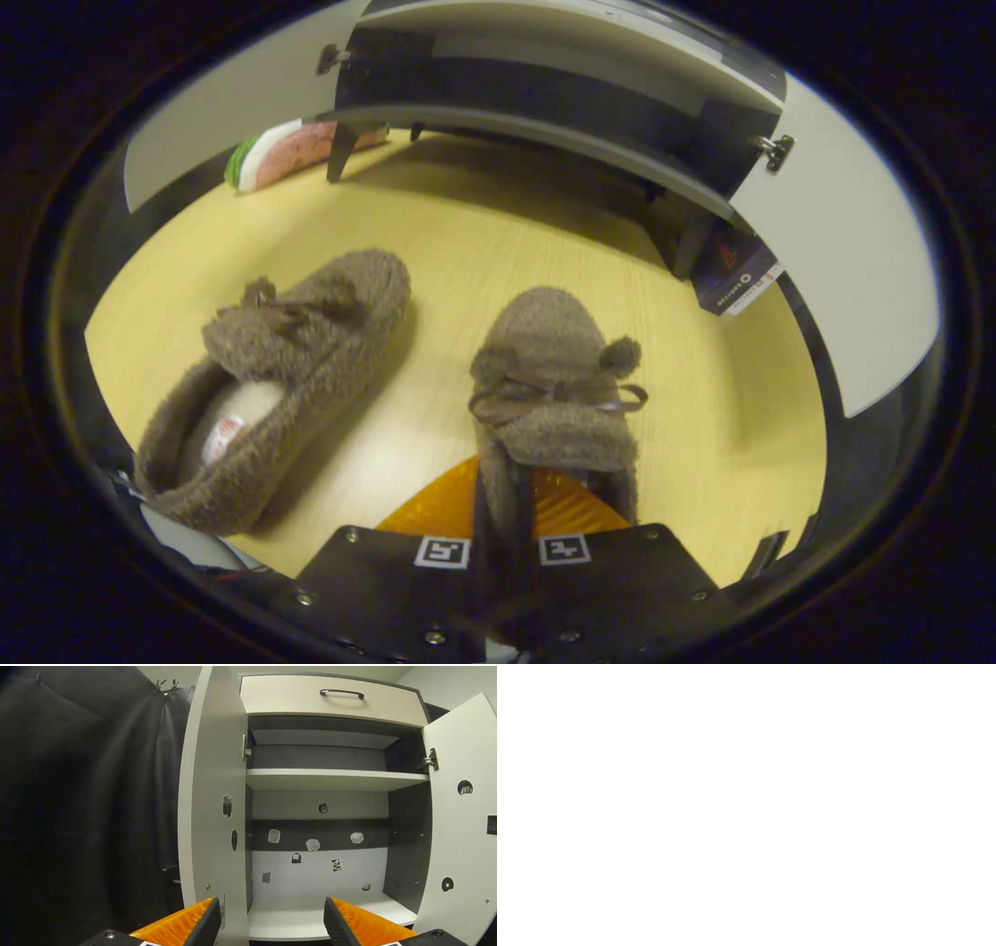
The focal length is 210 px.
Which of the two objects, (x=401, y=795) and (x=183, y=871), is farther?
(x=401, y=795)

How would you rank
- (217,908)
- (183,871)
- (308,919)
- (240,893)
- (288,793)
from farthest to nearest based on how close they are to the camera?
1. (288,793)
2. (308,919)
3. (240,893)
4. (183,871)
5. (217,908)

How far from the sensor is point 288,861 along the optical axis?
0.653 metres

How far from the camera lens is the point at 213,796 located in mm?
249

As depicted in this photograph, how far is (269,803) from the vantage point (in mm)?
665

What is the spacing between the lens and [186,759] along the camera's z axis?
0.193 metres

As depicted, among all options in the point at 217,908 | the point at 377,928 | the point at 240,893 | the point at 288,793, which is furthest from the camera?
the point at 288,793

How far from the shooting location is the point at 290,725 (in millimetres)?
503

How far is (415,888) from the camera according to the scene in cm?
39.4

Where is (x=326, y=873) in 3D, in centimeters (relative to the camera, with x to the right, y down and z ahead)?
(25.7, 25.9, 63.3)

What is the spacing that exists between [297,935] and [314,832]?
1.189 ft

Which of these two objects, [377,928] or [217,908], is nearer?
[377,928]

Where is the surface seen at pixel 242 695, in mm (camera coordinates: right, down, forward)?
(-24, -318, 464)

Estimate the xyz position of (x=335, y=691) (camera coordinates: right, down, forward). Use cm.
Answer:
(20.7, -33.0, 41.9)

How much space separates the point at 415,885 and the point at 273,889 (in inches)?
18.18

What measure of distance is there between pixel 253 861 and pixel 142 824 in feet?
1.538

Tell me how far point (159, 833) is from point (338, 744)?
0.766 meters

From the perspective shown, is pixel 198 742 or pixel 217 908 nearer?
pixel 217 908

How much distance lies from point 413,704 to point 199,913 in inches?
27.42

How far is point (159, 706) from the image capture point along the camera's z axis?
854 millimetres

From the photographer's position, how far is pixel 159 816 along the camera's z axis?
0.782 meters

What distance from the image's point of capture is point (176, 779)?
0.783 m

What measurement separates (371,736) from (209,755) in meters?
0.527
